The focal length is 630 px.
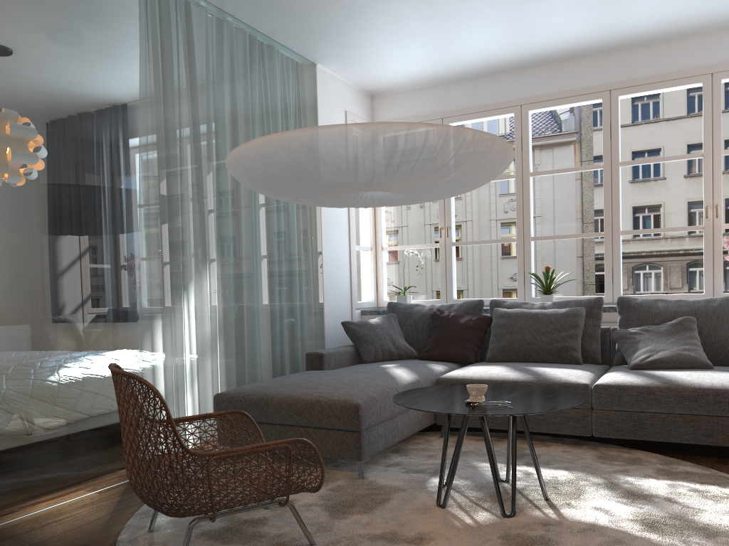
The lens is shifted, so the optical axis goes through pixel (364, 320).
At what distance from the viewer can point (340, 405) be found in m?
3.23

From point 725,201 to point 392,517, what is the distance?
5742 cm

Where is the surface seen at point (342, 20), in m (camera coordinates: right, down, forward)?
(-0.15, -2.01, 4.21)

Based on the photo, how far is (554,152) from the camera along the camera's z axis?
2296 inches

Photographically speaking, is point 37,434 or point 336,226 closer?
point 37,434

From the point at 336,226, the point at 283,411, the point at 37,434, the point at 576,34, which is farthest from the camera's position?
the point at 336,226

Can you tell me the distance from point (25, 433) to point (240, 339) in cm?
155

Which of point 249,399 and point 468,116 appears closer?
point 249,399

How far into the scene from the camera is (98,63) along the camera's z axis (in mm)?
3177

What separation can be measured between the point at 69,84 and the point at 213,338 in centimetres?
160

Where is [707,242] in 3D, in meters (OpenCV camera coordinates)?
(2.51, -0.57, 4.61)

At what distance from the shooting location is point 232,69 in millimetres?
4091

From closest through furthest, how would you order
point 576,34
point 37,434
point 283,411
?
point 37,434 → point 283,411 → point 576,34

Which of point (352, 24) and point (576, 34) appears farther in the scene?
point (576, 34)

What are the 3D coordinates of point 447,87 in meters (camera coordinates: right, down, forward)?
(0.72, -2.03, 5.49)

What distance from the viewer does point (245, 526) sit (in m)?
2.59

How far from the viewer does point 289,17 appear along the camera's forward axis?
4146 millimetres

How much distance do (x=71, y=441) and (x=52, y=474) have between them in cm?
17

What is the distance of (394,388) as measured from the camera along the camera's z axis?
3594mm

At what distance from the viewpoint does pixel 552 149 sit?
5839 centimetres

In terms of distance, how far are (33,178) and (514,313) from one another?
315 cm

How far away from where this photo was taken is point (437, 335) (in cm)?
473

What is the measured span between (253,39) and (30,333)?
256cm
